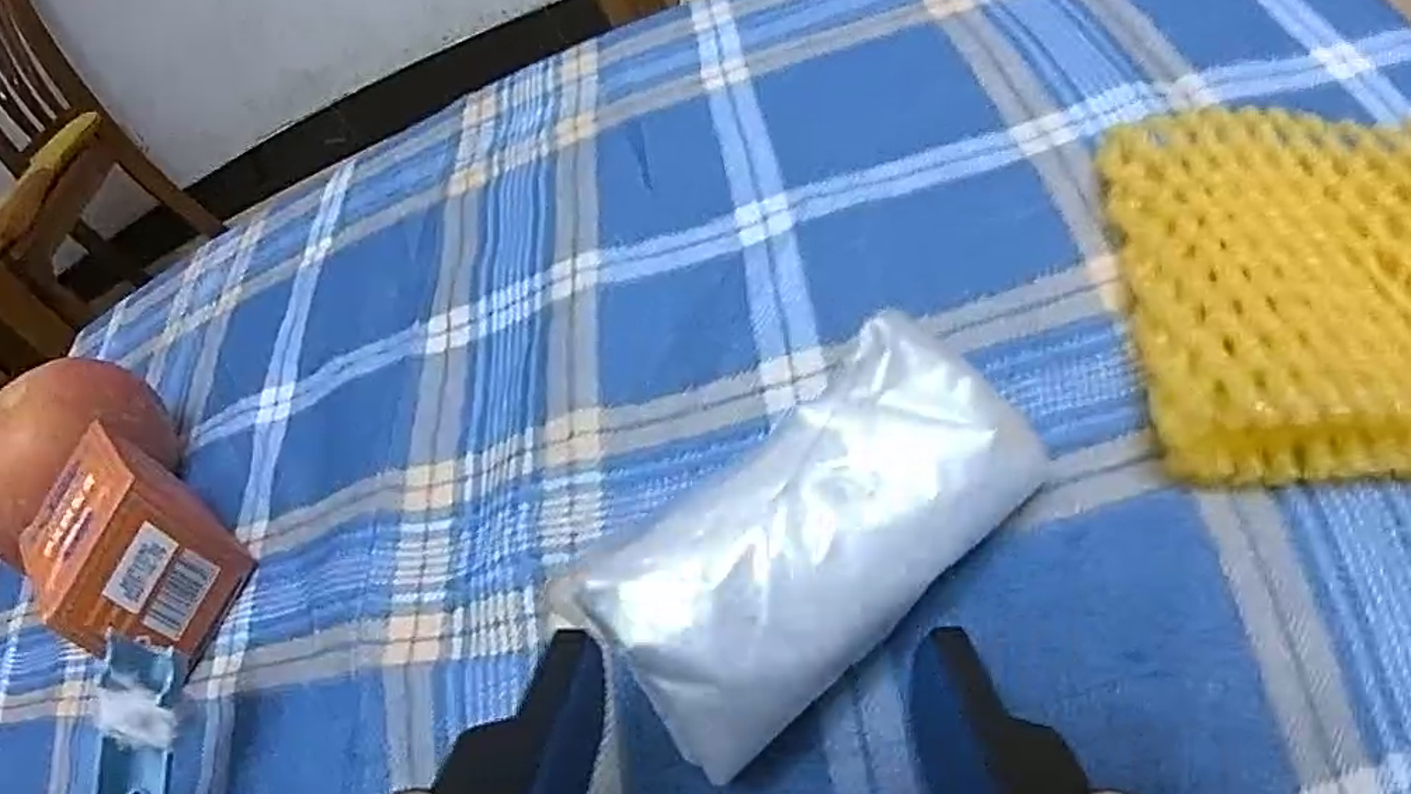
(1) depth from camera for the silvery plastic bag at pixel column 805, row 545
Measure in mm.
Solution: 118 millimeters
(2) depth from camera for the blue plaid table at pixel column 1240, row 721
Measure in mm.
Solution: 106 millimeters
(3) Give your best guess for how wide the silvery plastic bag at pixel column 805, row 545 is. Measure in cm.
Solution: 3.4 centimeters
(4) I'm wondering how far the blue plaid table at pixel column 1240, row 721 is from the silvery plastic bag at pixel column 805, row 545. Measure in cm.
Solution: 7.0 centimeters
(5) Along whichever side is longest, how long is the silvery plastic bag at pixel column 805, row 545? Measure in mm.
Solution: 66 millimeters
